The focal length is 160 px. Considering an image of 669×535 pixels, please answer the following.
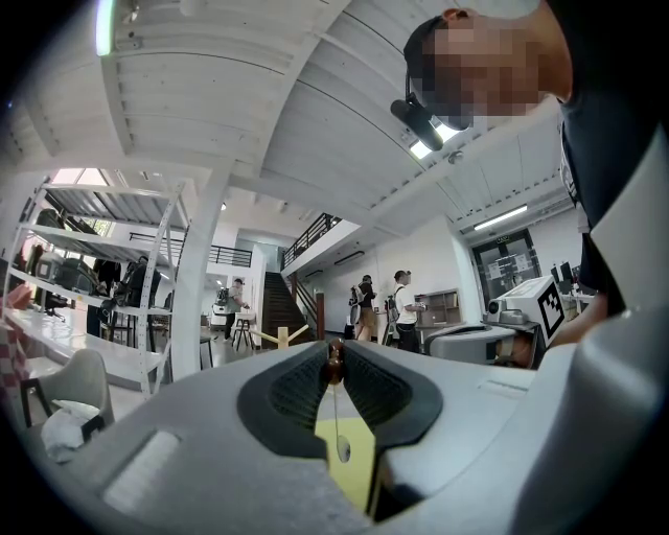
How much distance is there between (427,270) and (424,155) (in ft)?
8.023

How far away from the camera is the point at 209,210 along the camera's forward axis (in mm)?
1382

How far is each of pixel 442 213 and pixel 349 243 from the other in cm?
250.3

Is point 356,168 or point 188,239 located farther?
point 356,168

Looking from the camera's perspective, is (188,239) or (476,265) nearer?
(188,239)

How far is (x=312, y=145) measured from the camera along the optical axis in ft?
5.374

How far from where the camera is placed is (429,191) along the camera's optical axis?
2.401 meters

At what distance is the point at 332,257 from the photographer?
5245mm

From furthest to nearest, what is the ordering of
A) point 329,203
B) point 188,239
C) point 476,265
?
point 476,265 → point 329,203 → point 188,239

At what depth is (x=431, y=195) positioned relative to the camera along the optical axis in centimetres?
249.1

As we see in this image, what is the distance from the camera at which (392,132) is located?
144.6 centimetres

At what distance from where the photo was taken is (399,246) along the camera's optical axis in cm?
376.7

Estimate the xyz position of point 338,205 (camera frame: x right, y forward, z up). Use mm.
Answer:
(74, 2521, 1006)

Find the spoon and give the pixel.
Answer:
[335,370]

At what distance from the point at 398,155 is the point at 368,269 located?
10.459 ft

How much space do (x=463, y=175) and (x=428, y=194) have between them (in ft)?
2.321

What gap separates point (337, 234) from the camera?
3911mm

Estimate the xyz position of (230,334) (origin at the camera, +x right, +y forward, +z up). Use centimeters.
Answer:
(-271.9, 353.9, -182.9)
